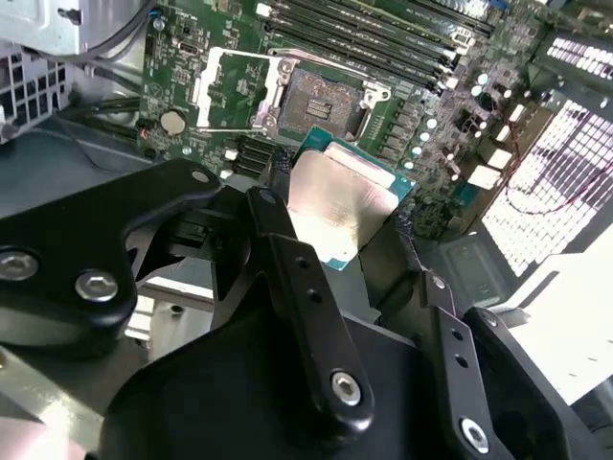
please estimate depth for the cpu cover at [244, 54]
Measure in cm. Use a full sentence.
In camera coordinates, the cpu cover at [244, 54] has a depth of 29.1 centimetres.
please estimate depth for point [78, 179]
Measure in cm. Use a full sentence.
In camera coordinates, point [78, 179] has a depth of 28.9 centimetres.
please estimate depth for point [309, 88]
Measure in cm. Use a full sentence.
In camera coordinates, point [309, 88] has a depth of 30.4 centimetres.
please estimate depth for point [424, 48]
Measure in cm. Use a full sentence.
In camera coordinates, point [424, 48] has a depth of 28.4 centimetres.
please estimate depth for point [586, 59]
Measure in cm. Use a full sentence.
In camera coordinates, point [586, 59] has a depth of 23.7 centimetres.
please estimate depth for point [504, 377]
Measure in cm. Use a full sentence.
In camera coordinates, point [504, 377] has a depth of 9.7 centimetres.
